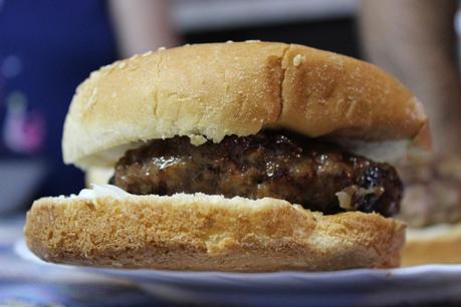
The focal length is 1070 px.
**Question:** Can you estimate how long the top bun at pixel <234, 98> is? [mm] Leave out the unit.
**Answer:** 97

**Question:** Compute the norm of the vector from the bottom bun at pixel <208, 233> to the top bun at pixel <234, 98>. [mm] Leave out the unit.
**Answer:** 39

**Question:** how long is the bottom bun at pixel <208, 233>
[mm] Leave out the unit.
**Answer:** 104

